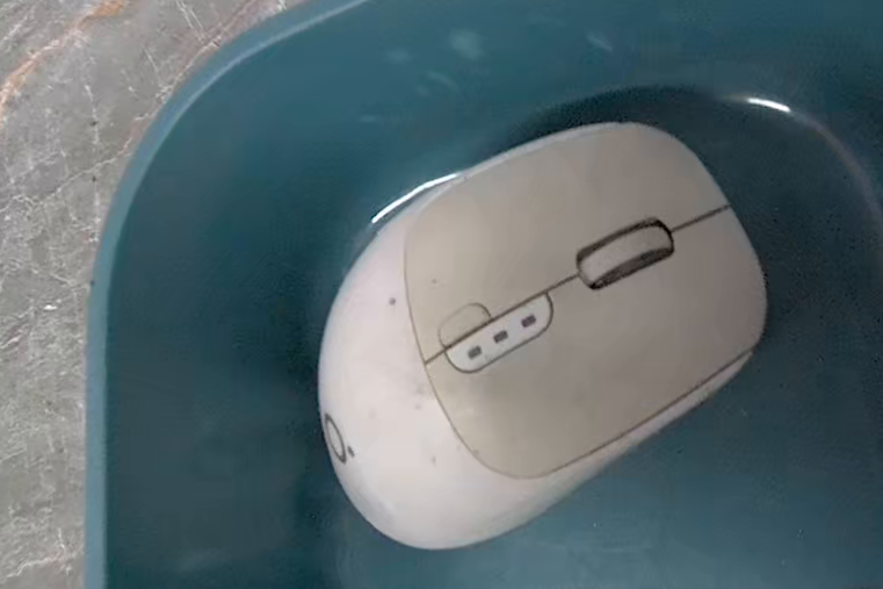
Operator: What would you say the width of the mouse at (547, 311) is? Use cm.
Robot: It measures about 6.2 centimeters.
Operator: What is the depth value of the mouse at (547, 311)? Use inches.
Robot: 5.8 inches from the camera.
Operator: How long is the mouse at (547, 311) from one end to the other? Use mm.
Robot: Estimated 98 millimeters.
